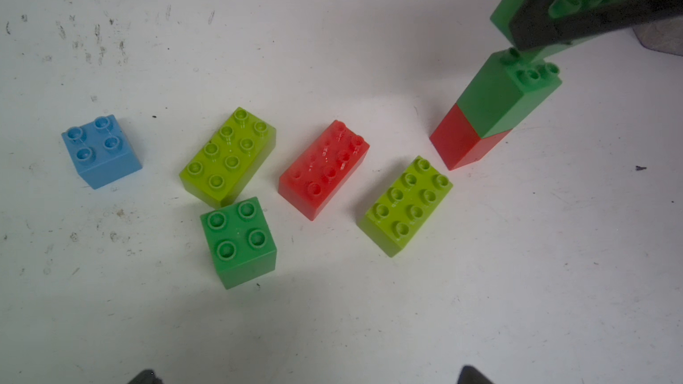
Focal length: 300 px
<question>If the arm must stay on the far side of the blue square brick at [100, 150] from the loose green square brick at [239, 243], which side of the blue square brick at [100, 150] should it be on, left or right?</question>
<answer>Left.</answer>
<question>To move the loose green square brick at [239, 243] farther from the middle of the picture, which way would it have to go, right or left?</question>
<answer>Left.</answer>
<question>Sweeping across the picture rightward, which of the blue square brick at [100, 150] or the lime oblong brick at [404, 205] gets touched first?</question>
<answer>The blue square brick.</answer>
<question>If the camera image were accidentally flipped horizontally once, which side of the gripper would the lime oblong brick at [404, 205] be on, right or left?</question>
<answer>Left.</answer>
